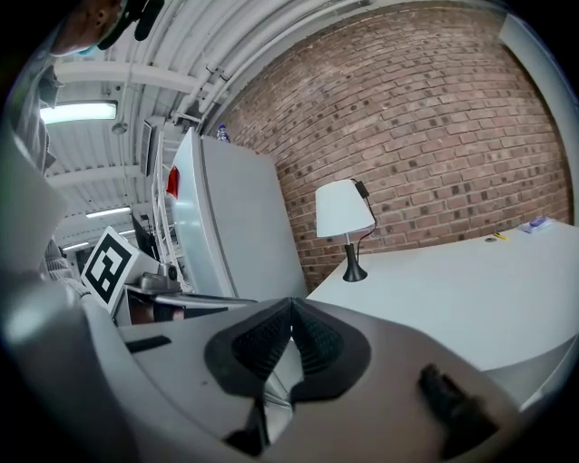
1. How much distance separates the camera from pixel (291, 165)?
89.5 cm.
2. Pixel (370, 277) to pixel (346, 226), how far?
24.1 cm.
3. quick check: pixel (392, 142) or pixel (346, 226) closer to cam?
Pixel (346, 226).
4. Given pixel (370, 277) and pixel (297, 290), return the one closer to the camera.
Pixel (370, 277).
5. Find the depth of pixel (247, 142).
109.9 cm.
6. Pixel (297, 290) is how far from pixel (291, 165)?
84.0 cm.
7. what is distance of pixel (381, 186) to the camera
61.4 cm.
